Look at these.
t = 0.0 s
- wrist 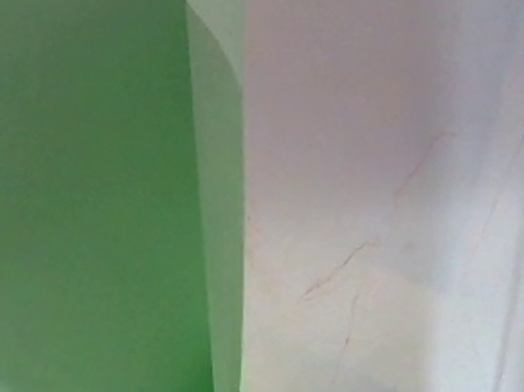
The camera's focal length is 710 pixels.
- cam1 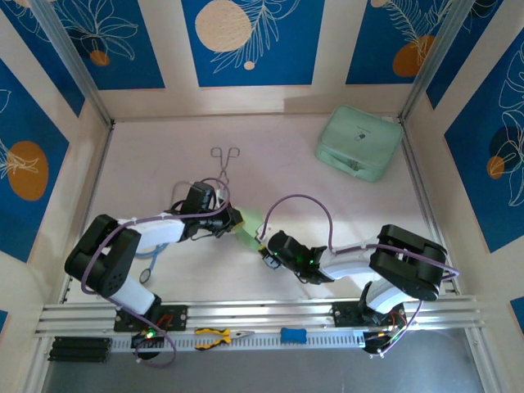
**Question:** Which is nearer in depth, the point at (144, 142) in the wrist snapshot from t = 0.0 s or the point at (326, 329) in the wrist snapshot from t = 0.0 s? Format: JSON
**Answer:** {"result": "point at (144, 142) in the wrist snapshot from t = 0.0 s"}

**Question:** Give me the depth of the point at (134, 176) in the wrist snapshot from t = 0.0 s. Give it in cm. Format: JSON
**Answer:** {"result_cm": 13.4}

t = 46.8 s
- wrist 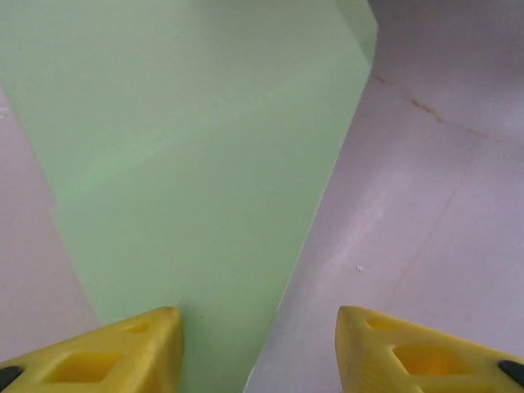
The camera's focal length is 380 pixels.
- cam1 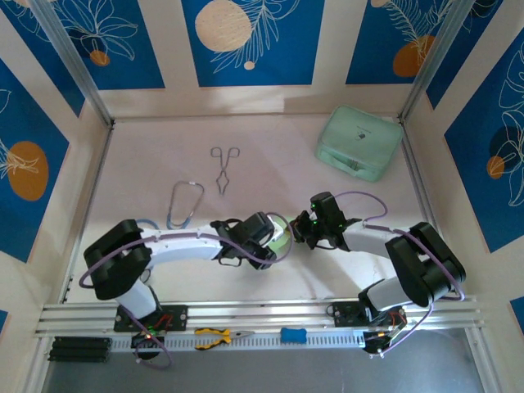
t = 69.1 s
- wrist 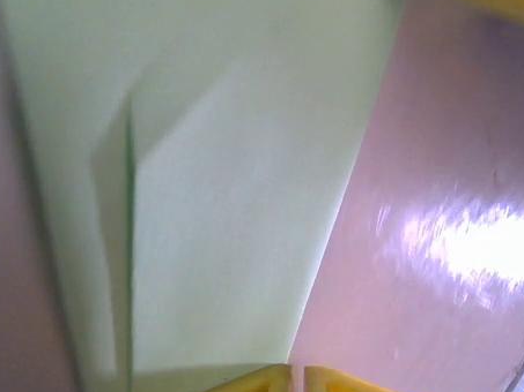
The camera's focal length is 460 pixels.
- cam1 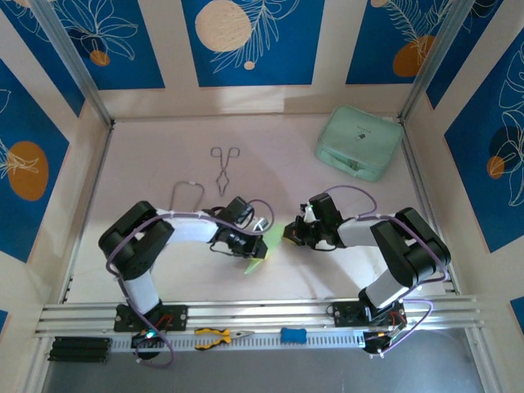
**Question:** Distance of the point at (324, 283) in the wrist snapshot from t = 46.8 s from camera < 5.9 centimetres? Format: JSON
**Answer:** {"result": false}

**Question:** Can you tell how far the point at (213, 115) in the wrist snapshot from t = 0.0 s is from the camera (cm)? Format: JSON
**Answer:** {"result_cm": 14.9}

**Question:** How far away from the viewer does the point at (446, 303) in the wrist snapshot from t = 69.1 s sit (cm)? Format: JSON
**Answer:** {"result_cm": 13.3}

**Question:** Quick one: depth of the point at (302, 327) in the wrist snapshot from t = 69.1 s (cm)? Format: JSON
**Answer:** {"result_cm": 9.1}

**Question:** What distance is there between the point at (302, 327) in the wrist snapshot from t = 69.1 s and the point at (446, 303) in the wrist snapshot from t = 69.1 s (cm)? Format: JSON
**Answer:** {"result_cm": 6.4}

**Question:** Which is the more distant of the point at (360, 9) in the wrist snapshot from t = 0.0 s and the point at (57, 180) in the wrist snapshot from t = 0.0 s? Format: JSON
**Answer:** {"result": "point at (360, 9) in the wrist snapshot from t = 0.0 s"}

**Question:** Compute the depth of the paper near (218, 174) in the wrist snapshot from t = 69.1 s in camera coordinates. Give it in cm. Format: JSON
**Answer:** {"result_cm": 6.9}

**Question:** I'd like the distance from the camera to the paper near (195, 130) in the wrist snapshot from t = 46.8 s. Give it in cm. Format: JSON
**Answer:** {"result_cm": 11.8}

